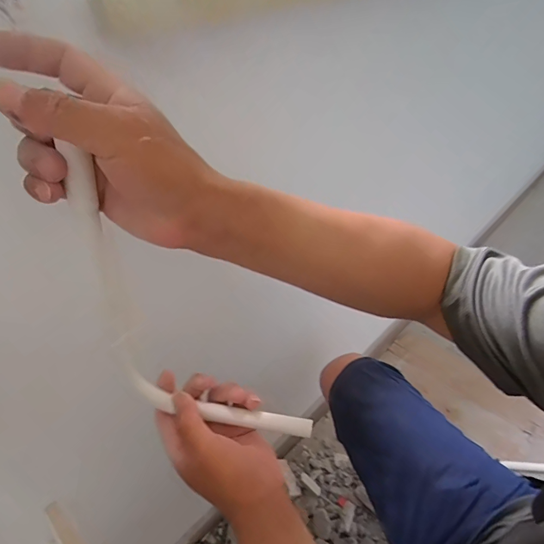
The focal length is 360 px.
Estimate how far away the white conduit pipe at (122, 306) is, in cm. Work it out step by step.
Edges: (54, 139), (302, 438)
Actual size ~ 32.7 cm
Size in pixels = sqrt((302 - 54)**2 + (438 - 139)**2) = 388 px
Depth = focal length * actual size / size in pixels = 360 * 32.7 / 388 = 30.3 cm
